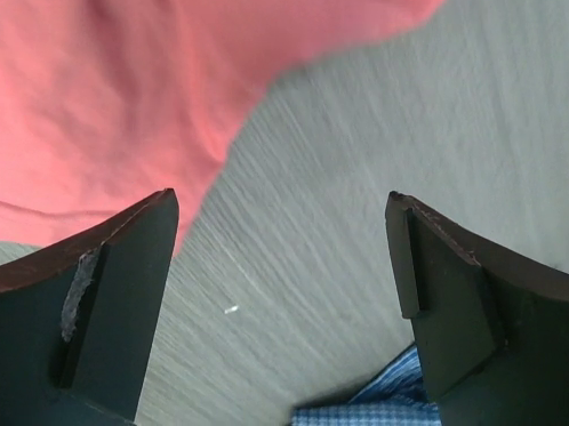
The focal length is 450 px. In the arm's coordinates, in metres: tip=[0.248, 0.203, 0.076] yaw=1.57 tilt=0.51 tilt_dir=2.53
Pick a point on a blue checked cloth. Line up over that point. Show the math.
Blue checked cloth: pixel (394, 400)
Going straight down, the gripper lands at: (242, 131)
Error right in the image ~ 0.100 m
Error up in the image ~ -0.219 m
Image right, in the arm's axes = (cos(yaw), sin(yaw)) = (cos(1.57), sin(1.57)) = (0.001, 1.000)
Image up, in the arm's axes = (-sin(yaw), cos(yaw)) = (-1.000, 0.001)
Move = error right * image right + error up * image up = 0.100 * (0.001, 1.000) + (-0.219) * (-1.000, 0.001) = (0.219, 0.100) m
New position = tip + move = (0.248, 0.203) + (0.219, 0.100) = (0.467, 0.303) m
Distance to move = sqrt(0.219**2 + 0.100**2) = 0.241 m
Lined up already (within 0.02 m)? 0.241 >= 0.02, so no
